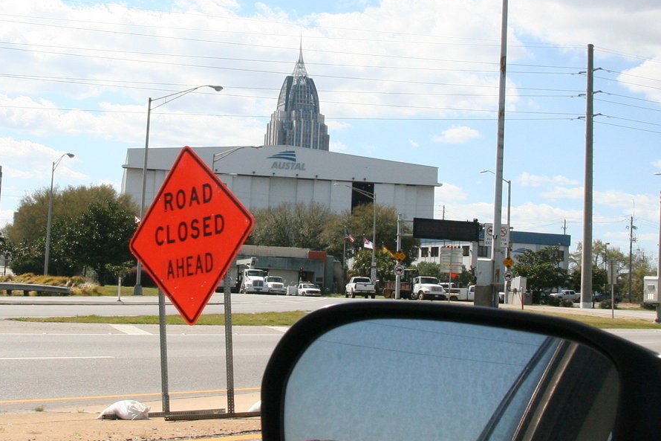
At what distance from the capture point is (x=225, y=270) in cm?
955

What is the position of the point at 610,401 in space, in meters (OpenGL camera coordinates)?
(0.46, -0.30, -1.73)

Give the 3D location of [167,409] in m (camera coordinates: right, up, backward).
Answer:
(-1.58, -1.81, -9.74)

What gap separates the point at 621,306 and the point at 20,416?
282 inches

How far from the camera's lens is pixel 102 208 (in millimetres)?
75241

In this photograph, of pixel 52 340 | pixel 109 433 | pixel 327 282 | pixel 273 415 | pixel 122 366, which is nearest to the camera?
pixel 273 415

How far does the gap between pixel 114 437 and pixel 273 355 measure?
639 centimetres

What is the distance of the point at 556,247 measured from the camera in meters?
7.76

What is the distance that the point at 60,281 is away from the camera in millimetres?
57450

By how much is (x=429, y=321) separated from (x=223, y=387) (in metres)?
11.2

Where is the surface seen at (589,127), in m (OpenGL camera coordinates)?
(0.97, 0.35, -3.87)

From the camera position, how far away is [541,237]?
747 cm

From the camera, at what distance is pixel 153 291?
2338 inches

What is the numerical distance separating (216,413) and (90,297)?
37.4 metres

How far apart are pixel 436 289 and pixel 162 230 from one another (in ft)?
118

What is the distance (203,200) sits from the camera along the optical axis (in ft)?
32.1

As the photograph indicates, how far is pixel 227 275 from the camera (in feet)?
30.8

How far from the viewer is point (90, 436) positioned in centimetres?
839

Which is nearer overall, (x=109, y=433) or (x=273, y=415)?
(x=273, y=415)

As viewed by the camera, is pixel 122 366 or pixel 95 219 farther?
pixel 95 219

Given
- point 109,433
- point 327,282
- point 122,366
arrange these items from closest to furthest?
point 109,433
point 122,366
point 327,282

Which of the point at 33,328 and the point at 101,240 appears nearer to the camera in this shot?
the point at 33,328

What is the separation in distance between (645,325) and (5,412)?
889 cm
